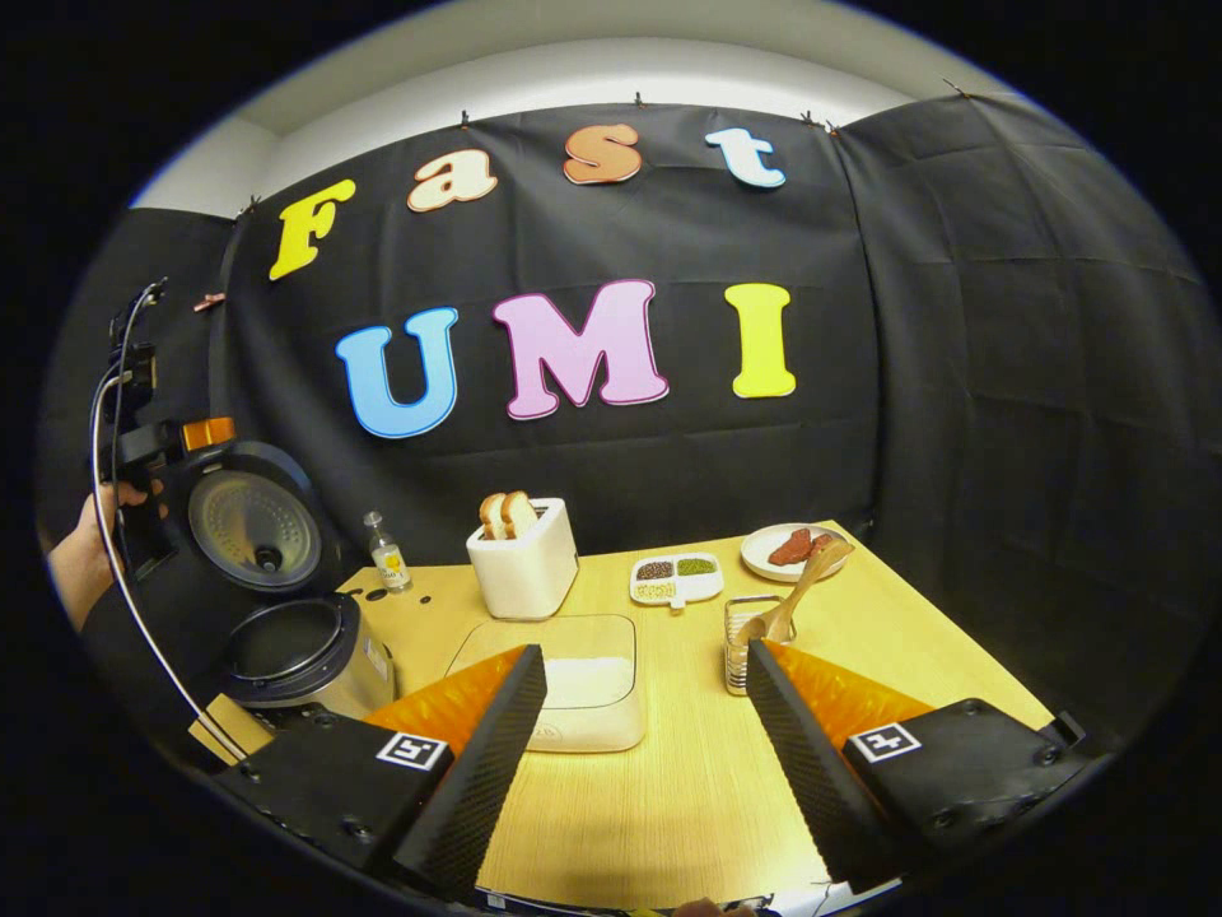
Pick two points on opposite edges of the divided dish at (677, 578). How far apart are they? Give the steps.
Real span ≈ 16.0 cm
Opposite edges: (629, 587), (722, 576)
Span in the image = √((722 − 629)² + (587 − 576)²) = 94 px
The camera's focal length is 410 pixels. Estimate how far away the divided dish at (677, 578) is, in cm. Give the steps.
Distance = focal length × real span / span in the image = 410 × 16.0 / 94 = 69.8 cm
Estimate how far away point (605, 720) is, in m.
0.310
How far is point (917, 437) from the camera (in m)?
0.897
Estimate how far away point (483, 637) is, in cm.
55.6
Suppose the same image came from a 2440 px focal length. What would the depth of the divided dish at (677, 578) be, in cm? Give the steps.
Distance = focal length × real span / span in the image = 2440 × 16.0 / 94 = 415.3 cm
